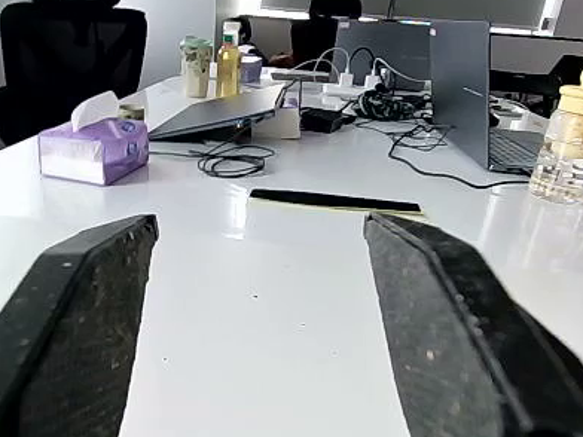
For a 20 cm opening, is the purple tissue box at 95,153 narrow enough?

Yes.

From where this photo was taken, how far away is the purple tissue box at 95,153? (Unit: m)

0.570 m.

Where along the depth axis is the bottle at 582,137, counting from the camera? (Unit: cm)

59.4 cm.

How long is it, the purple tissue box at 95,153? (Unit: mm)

142 mm.

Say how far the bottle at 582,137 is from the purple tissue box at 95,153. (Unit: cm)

63.1 cm.

